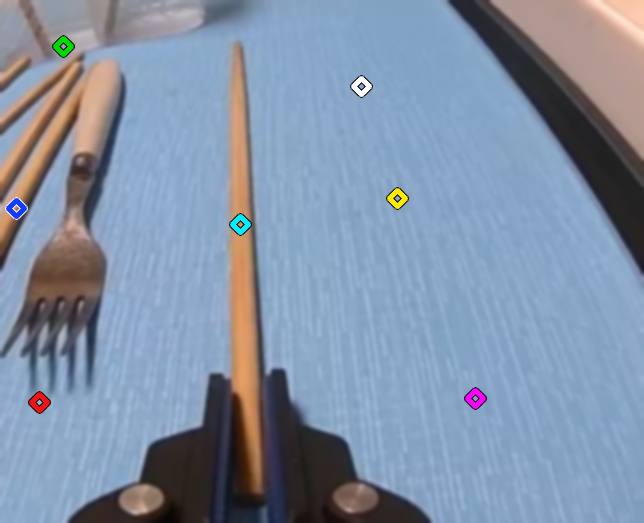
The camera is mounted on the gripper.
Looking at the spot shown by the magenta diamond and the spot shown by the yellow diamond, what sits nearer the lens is the spot shown by the magenta diamond.
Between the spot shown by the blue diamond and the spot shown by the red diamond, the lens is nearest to the spot shown by the red diamond.
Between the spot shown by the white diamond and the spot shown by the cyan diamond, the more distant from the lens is the spot shown by the white diamond.
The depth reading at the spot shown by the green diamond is 0.31 m.
